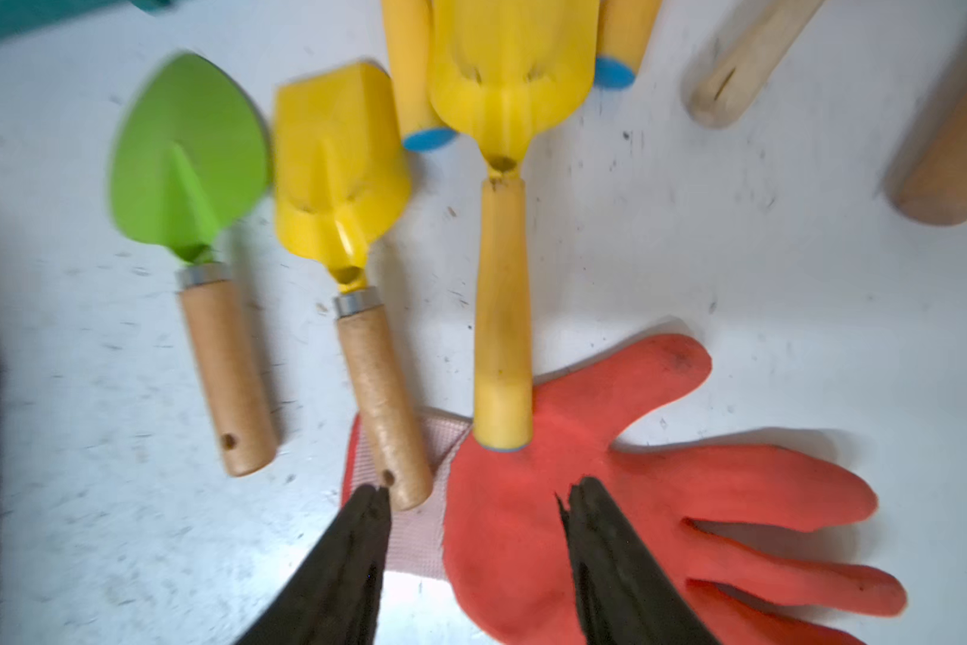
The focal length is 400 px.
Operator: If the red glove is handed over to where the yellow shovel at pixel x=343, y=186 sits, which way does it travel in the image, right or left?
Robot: left
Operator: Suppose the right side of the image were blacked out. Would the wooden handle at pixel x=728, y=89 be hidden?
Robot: yes
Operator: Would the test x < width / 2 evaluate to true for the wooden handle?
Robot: no
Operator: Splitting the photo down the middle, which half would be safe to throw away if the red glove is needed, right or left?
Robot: left
